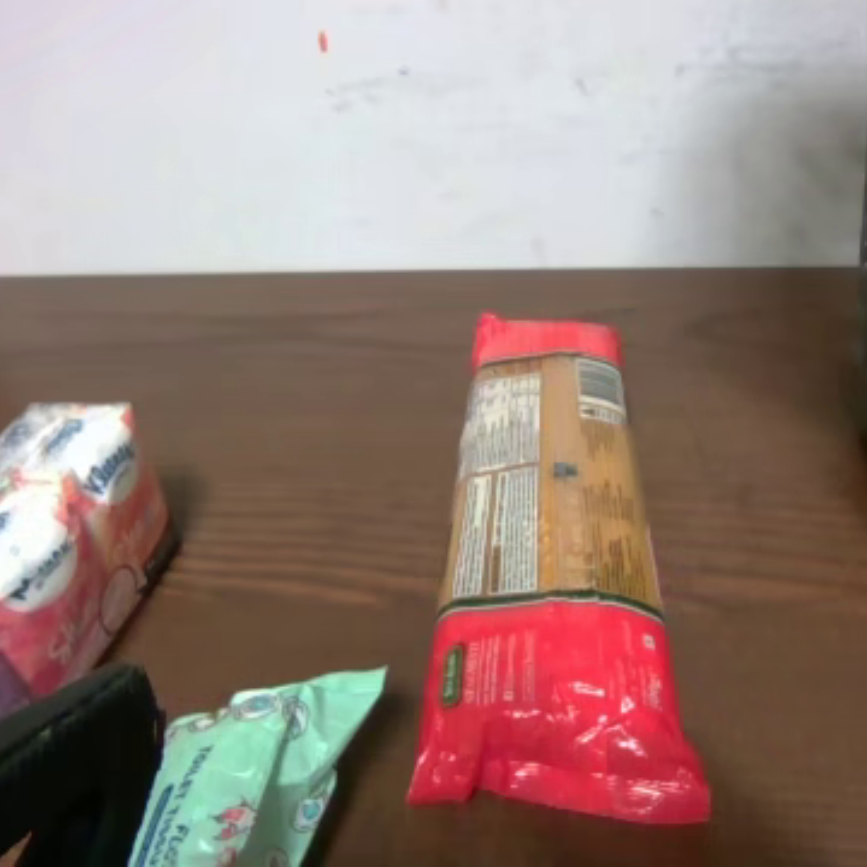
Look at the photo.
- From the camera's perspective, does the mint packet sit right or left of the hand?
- left
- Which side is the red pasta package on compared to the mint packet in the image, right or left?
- right
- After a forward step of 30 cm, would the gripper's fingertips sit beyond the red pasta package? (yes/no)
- yes
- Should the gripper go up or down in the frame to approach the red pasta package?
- down
